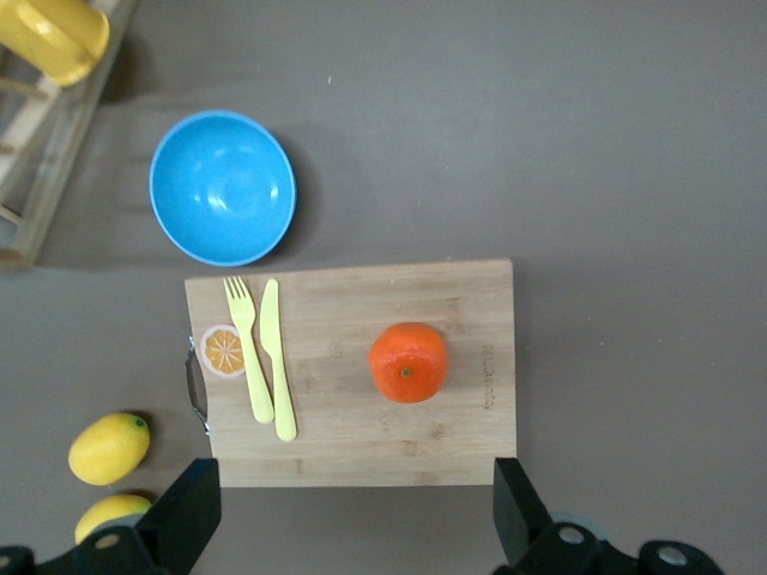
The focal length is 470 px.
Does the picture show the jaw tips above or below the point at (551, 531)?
above

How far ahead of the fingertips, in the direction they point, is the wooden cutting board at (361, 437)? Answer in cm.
31.6 centimeters

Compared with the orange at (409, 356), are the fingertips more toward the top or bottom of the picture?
bottom

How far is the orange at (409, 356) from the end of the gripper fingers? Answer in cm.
24.6 centimeters

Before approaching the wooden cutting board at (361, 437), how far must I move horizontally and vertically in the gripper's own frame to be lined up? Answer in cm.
1.8 centimeters to the left / 11.9 centimeters down

